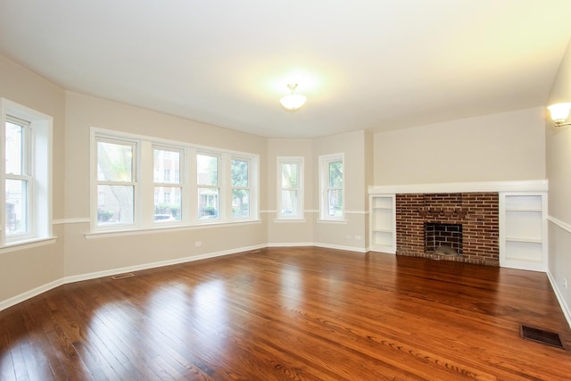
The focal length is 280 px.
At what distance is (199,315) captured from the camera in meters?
2.93

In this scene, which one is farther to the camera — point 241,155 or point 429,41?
point 241,155

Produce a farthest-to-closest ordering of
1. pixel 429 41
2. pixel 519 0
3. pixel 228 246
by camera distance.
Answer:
pixel 228 246
pixel 429 41
pixel 519 0

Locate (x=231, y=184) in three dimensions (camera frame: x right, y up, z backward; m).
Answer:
(-1.22, 0.14, -6.29)

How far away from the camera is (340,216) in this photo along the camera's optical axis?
677cm

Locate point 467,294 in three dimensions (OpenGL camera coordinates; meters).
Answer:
(2.28, -1.31, -3.50)

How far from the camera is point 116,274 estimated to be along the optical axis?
14.5 ft

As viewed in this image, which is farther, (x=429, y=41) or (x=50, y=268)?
(x=50, y=268)

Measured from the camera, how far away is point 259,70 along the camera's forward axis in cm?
326

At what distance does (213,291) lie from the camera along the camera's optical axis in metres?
3.69

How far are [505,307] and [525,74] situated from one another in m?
2.82

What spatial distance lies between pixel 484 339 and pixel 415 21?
110 inches

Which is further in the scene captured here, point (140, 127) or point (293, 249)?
point (293, 249)

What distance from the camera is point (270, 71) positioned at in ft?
10.8

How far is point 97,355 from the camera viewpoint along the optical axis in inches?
85.8

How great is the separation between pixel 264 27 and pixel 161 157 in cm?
353

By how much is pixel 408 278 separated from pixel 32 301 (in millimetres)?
4951

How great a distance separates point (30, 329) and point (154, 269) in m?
2.23

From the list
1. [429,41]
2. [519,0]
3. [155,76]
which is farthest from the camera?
[155,76]

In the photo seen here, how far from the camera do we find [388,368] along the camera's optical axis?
2002 millimetres

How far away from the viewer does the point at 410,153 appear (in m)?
6.12

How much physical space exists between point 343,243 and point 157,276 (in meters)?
4.03

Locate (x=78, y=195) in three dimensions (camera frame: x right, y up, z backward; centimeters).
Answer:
(-305, -8, -410)
